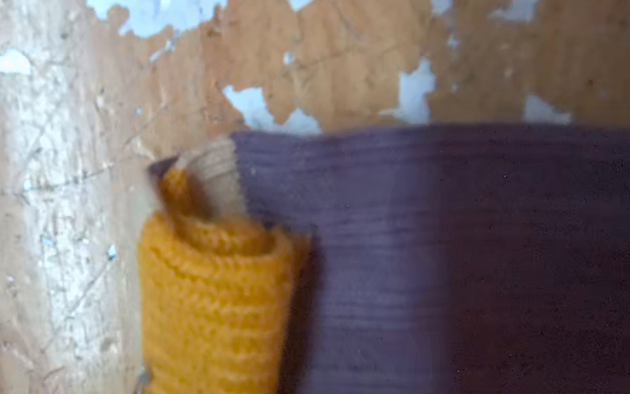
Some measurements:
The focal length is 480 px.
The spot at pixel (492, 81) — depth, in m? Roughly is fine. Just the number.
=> 0.10
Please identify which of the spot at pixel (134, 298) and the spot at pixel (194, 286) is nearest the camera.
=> spot at pixel (194, 286)
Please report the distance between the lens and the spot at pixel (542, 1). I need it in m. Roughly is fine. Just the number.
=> 0.10
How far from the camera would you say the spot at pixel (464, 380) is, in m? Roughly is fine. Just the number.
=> 0.10
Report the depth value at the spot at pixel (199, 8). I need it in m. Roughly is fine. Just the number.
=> 0.09
